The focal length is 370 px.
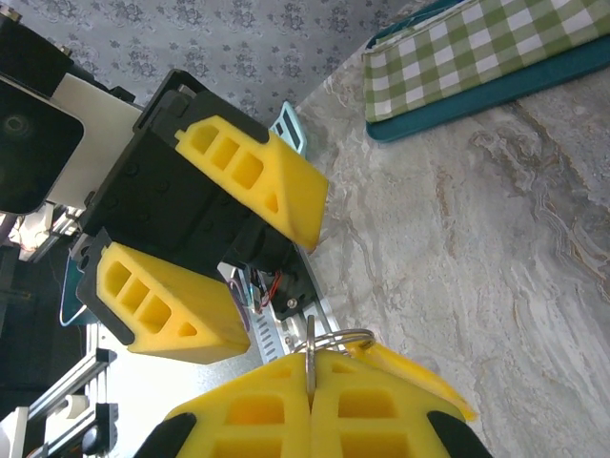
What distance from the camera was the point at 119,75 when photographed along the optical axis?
60.9cm

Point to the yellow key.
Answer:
[419, 376]

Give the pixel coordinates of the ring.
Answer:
(346, 337)

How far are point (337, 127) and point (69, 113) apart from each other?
1.651 feet

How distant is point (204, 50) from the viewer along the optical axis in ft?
2.041

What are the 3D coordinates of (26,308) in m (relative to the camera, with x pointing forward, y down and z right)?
(3.048, 0.655, -2.317)

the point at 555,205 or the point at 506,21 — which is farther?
the point at 506,21

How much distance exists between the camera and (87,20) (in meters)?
0.540

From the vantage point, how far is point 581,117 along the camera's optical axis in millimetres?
392

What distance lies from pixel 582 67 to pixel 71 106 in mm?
488

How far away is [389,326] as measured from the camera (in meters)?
0.436

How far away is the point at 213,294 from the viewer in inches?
6.24

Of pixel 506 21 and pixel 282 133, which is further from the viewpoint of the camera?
pixel 282 133

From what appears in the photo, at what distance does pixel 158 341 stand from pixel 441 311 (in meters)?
0.350

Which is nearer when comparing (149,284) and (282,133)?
(149,284)

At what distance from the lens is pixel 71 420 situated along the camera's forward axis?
74.3 centimetres

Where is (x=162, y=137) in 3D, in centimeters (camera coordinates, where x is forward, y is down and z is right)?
(14.4, -3.5, -5.6)

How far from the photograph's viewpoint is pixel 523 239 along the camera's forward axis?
384 millimetres

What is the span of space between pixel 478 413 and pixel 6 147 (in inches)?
15.97
